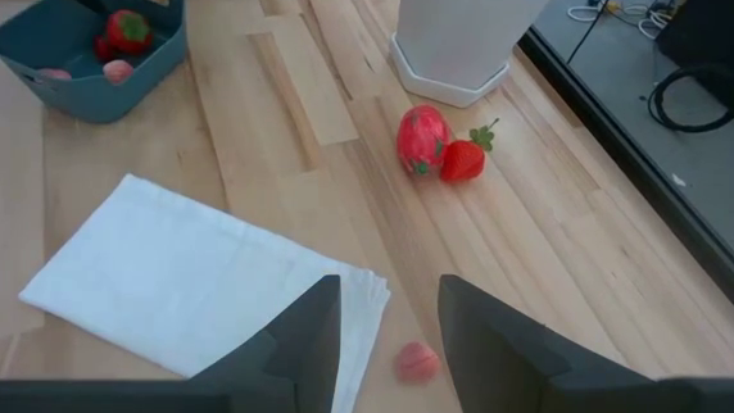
(1) Any idea how far the spot at pixel (714, 8) is from the pinkish ball at (416, 362)? Roughly is fine. It may not be in the frame, in which case answer "can't see it".
Solution: 237 cm
(2) What is the distance between the spot at pixel (4, 291) and the can at (379, 354), measured point to point? Roughly is fine. It may not be in the frame, in which case answer "can't see it".
Solution: can't see it
